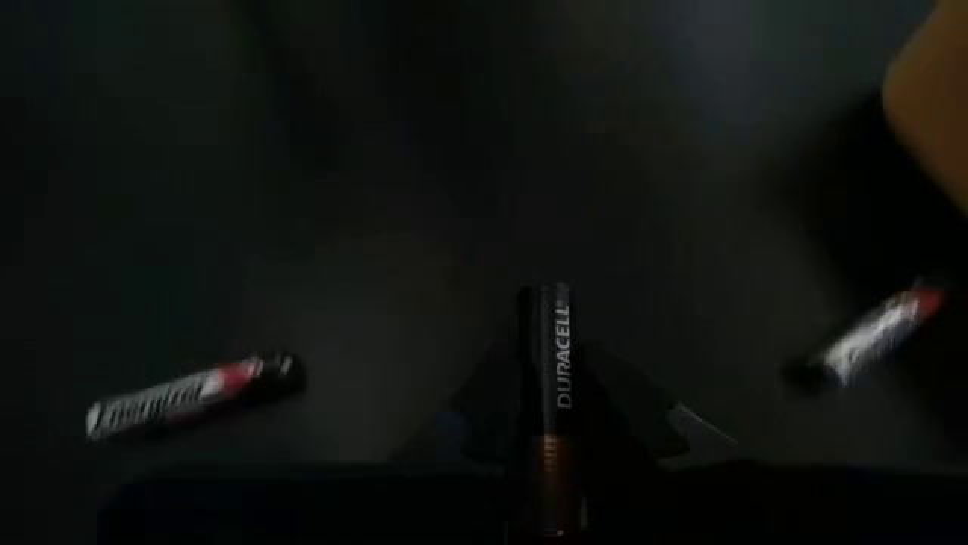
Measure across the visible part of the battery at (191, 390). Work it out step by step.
Actual span ~ 1.0 cm
Edge pixels: (188, 376), (199, 417)
Apparent span = sqrt((199 - 188)**2 + (417 - 376)**2) = 42 px
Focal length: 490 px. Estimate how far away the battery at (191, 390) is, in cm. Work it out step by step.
Depth = focal length * actual span / apparent span = 490 * 1.0 / 42 = 11.7 cm
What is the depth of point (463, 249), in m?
0.142
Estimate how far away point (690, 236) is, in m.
0.147
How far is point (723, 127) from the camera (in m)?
0.164
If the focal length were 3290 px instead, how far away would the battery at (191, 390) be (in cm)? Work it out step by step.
Depth = focal length * actual span / apparent span = 3290 * 1.0 / 42 = 78.3 cm
